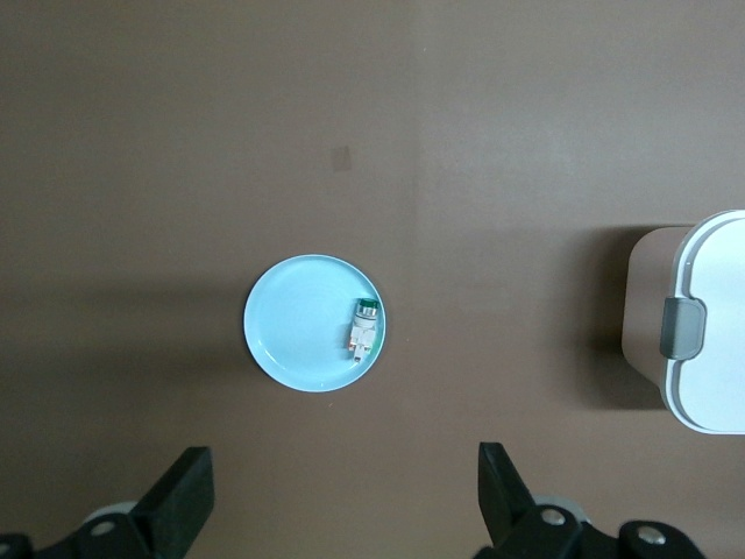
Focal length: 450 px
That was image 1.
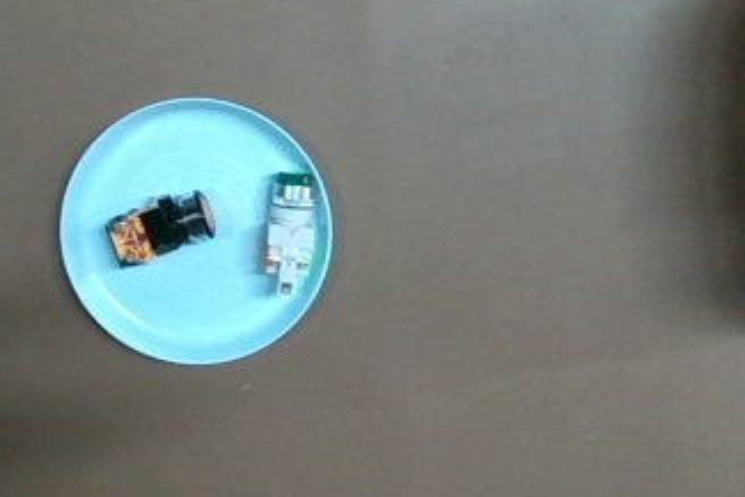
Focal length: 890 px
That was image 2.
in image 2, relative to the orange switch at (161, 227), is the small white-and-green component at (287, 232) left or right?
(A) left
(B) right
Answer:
(B) right
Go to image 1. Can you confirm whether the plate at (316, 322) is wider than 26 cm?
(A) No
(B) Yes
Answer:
(A) No
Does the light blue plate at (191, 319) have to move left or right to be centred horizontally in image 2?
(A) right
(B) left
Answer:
(A) right
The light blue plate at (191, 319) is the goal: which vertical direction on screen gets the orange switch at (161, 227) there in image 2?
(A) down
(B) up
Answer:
(A) down
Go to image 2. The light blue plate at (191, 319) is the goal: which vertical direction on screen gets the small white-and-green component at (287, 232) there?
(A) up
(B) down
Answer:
(B) down
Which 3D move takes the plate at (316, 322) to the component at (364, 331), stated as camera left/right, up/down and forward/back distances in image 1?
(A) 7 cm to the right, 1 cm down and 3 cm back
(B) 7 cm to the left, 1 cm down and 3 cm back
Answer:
(A) 7 cm to the right, 1 cm down and 3 cm back
